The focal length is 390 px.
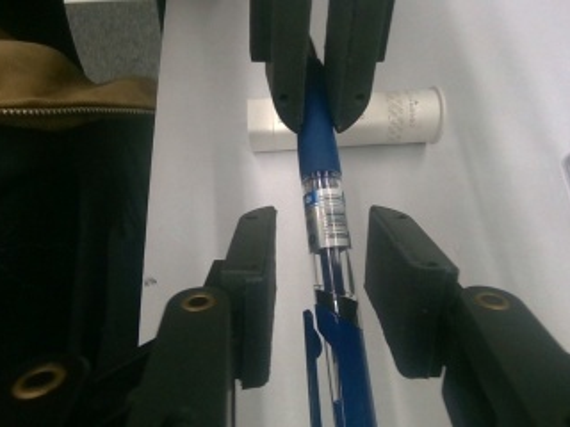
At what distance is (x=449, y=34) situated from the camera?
22.1cm

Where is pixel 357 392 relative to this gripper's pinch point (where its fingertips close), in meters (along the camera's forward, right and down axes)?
(-0.021, 0.009, 0.034)

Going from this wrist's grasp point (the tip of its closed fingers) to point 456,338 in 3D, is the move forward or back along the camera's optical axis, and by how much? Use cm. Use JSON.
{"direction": "back", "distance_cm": 4.3}

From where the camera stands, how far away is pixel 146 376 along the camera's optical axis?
0.053 metres

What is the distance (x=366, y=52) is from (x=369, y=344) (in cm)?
11.3

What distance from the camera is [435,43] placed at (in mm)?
218

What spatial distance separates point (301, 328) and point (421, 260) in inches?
3.79

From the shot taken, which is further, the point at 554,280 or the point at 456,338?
the point at 554,280

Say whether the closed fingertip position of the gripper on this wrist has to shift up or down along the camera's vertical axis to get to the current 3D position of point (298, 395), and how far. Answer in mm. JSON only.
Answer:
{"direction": "down", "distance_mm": 63}

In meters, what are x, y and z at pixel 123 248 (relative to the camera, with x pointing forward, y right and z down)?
(0.203, -0.085, 0.018)

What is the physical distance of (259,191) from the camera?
0.182m

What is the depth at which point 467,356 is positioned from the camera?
0.212ft

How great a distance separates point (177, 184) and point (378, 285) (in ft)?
0.395

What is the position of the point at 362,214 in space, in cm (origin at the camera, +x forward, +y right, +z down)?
(17.9, 3.6, 0.0)

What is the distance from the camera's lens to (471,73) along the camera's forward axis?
0.692 ft

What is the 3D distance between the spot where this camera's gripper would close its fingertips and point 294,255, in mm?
60

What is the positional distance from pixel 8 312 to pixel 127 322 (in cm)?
4.8

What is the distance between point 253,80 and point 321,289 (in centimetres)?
14.1

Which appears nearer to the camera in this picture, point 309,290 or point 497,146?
point 309,290

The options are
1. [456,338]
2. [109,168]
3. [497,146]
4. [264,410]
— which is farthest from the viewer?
[109,168]

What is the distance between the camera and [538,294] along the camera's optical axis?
167 mm

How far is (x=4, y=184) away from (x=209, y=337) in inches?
6.36

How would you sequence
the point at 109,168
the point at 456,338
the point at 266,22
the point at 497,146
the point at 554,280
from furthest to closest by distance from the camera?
the point at 109,168, the point at 497,146, the point at 554,280, the point at 266,22, the point at 456,338

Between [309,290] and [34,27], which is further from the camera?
[34,27]

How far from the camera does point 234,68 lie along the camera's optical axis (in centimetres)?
20.8

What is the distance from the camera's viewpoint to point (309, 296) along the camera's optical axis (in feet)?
0.541

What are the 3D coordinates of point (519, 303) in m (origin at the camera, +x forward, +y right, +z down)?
(0.069, 0.042, 0.016)
